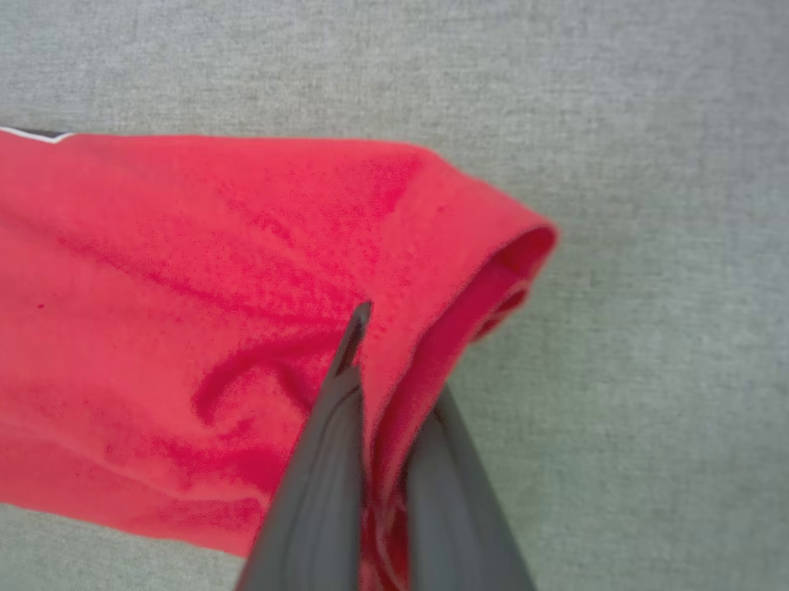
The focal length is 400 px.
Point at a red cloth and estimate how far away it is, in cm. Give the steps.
Position in the image: (113, 281)
Edges: (130, 531), (215, 137)
Apparent size = √((215 - 130)² + (531 - 137)²) = 403 px
True size ≈ 13.8 cm
Depth = focal length · true size / apparent size = 400 · 13.8 / 403 = 13.7 cm
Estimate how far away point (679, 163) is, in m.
0.111
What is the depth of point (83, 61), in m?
0.135
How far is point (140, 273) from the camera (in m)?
0.134
